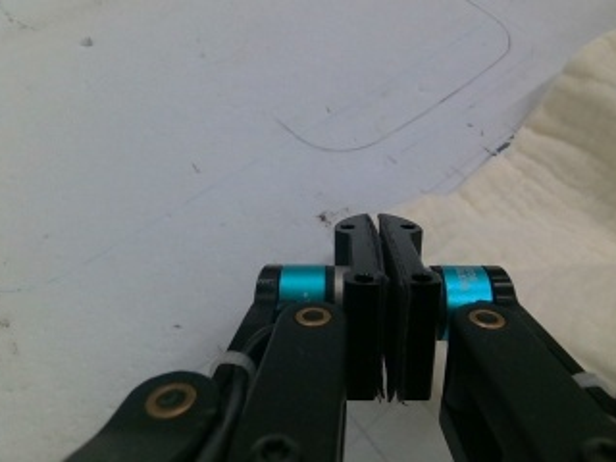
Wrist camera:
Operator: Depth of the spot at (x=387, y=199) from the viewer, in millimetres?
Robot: 168 mm
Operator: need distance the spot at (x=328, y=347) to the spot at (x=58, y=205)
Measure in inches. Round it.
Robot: 6 in
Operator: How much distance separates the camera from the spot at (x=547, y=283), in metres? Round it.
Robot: 0.14 m
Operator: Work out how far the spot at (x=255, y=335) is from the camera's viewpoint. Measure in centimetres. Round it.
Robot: 8 cm
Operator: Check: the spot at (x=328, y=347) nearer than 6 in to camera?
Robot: Yes
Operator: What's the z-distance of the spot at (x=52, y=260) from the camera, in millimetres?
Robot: 155 mm
